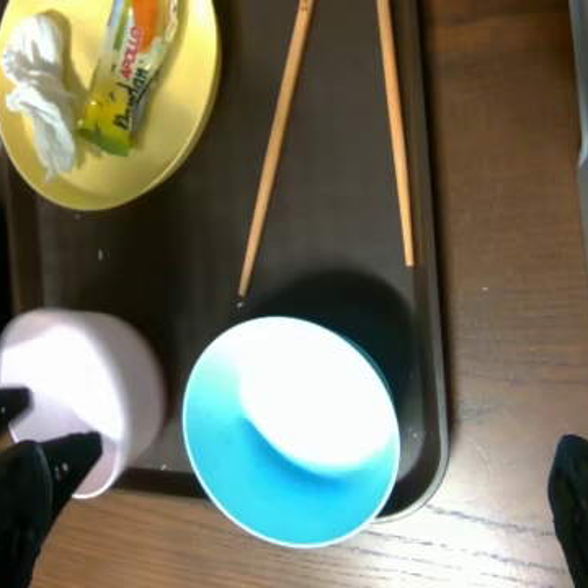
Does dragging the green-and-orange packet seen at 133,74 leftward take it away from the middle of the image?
yes
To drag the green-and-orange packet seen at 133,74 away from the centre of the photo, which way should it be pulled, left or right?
left
